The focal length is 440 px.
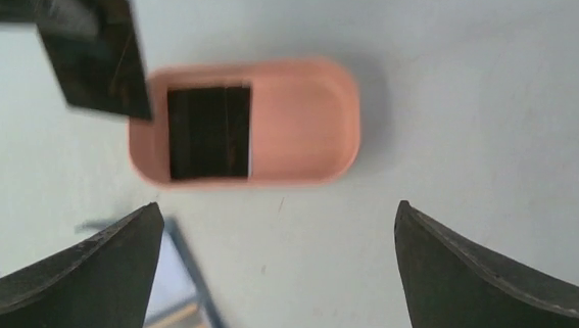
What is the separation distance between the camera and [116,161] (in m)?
0.402

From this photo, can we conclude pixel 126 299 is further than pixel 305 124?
No

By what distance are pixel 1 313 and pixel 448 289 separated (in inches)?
3.51

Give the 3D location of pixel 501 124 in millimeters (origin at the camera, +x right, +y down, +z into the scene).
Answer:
(182, -34, 379)

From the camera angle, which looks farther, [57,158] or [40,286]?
[57,158]

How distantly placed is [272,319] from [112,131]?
22.4cm

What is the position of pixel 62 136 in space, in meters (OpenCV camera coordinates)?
(-0.214, -0.026, 0.408)

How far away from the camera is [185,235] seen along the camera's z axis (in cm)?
39.2

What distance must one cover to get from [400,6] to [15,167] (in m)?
0.387

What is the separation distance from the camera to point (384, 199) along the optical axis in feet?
1.252

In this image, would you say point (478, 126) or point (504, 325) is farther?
point (478, 126)

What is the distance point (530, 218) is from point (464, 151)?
0.077m

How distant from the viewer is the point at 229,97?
0.394 metres

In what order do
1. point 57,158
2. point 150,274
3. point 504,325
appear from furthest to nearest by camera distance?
point 57,158, point 150,274, point 504,325

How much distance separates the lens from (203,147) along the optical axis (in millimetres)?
391

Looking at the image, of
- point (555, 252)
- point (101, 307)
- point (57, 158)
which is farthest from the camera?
point (57, 158)

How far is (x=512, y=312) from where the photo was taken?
7.5 cm

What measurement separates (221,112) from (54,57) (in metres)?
0.184

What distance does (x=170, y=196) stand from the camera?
396 millimetres

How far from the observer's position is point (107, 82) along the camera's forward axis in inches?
8.90

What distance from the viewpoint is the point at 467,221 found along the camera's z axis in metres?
0.375

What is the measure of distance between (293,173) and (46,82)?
253mm

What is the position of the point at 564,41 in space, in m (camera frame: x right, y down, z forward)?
(0.236, -0.106, 0.380)
